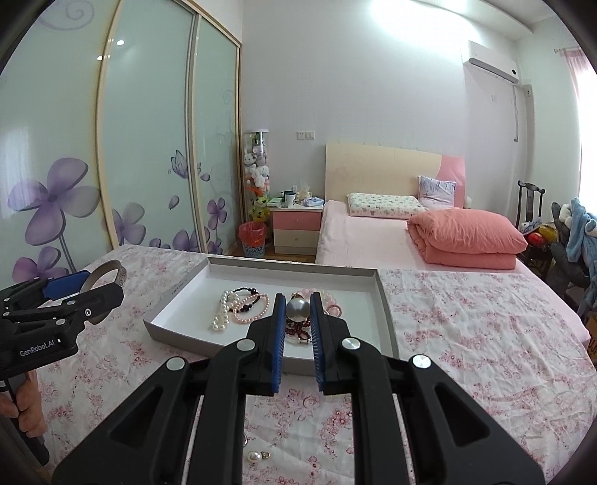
**depth check: the folded coral quilt @ column 466, row 239 beyond the surface at column 176, row 101? (Y/N)**
N

**what is distance of the round silver-grey pearl bead @ column 297, row 310 to the camera
[metres]**
From the lens, the round silver-grey pearl bead @ column 297, row 310 is about 0.118 m away.

**Checking: how far is the tray @ column 381, row 299 from my camera right now, in metres?**
The tray @ column 381, row 299 sits 0.325 m from the camera.

**Check which of the surface at column 428, row 173 and the surface at column 300, row 338 is farther from the camera.**
In this photo, of the surface at column 428, row 173 and the surface at column 300, row 338, the more distant one is the surface at column 428, row 173.

